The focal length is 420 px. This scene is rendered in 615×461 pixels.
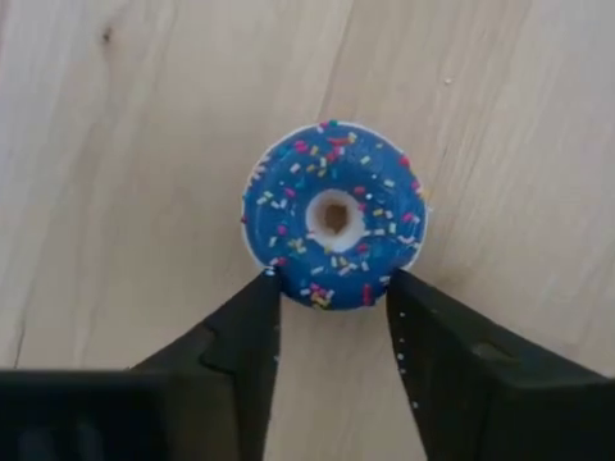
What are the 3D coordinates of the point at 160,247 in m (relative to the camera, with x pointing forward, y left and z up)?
(0.117, 0.042, -0.005)

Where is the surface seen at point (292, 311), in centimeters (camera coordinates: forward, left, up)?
(12.0, 0.4, -2.4)

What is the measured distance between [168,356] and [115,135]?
2.99 inches

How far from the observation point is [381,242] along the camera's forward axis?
0.099m

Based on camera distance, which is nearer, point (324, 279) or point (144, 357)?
point (324, 279)

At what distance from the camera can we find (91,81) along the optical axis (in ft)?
0.365

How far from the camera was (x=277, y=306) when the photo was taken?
0.326ft

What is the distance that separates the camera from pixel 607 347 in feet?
0.407

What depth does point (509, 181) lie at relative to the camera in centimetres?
11.9

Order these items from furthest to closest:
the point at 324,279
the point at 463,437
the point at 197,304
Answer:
the point at 197,304 → the point at 324,279 → the point at 463,437

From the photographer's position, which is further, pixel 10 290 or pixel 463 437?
pixel 10 290

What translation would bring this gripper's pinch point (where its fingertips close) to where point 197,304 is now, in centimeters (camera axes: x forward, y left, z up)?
(0.9, 3.8, -0.3)

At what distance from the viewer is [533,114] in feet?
0.384

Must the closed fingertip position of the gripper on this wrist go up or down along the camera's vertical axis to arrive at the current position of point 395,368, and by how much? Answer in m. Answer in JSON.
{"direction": "down", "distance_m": 0.022}

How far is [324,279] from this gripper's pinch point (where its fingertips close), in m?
0.014

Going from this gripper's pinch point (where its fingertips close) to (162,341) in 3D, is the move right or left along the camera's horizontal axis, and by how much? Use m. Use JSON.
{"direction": "left", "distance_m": 0.049}

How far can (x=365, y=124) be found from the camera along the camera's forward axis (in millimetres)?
116

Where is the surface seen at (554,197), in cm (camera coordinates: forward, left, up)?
(11.9, -7.0, 0.9)

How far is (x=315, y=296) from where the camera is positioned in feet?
0.325

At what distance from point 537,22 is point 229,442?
0.128m

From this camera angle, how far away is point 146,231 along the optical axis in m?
0.116

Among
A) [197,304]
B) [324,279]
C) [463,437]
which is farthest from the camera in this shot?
[197,304]

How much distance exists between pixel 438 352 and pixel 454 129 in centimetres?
6.7

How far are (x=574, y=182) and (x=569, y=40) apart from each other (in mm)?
39

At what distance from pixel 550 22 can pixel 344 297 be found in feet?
0.311

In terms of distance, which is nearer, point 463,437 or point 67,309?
point 463,437

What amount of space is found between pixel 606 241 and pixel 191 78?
126 millimetres
